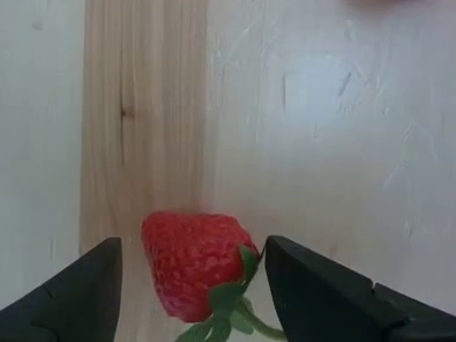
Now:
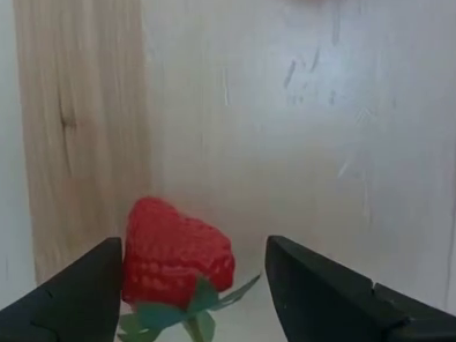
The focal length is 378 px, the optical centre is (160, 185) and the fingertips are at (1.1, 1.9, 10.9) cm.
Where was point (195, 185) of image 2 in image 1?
[244, 185]
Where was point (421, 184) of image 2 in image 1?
out of view
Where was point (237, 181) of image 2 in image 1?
[284, 185]
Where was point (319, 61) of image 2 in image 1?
[374, 75]
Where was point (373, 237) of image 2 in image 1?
[410, 250]
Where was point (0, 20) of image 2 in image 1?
[71, 9]
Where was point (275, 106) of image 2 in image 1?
[327, 115]
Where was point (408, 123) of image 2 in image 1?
[454, 142]
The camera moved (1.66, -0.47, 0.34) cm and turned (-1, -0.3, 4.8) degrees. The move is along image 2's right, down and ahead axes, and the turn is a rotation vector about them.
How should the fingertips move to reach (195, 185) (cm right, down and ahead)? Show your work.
Match in image 1: (244, 185)
Lens distortion: small
With the camera's turn undone = (244, 185) rotated by (1, 0.3, -4.8) degrees = (246, 171)
Disparity in x = 246 - 195 = 51 px
Pixels from centre = 246 - 160 = 86 px
Depth = (focal length * move right - pixels from centre * move ahead) / disparity = (378 * 1.66 - 86 * 0.34) / 51 = (627.48 - 29.24) / 51 = 598.24 / 51 = 11.7 cm
Right of the camera = (x - centre x) * depth / focal length = (195 - 160) * 11.7 / 378 = 1.1 cm
Down from the camera = (y - centre y) * depth / focal length = (185 - 185) * 11.7 / 378 = 0.0 cm
From the fingertips = (right, down, depth) - fingertips = (1.1, 0.0, 11.7) - (1.1, 1.9, 10.9) = (0.0, -1.9, 0.8) cm
Between the fingers? maybe
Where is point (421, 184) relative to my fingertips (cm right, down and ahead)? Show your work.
Match in image 1: out of view, so can't triangulate
Depth by eye: about 11.5 cm
Right of the camera: about 8.1 cm
Down from the camera: about 0.0 cm
From the fingertips = (right, down, depth) - fingertips = (8.1, 0.0, 11.5) - (1.1, 1.9, 10.9) = (7.0, -1.9, 0.6) cm
Between the fingers? no
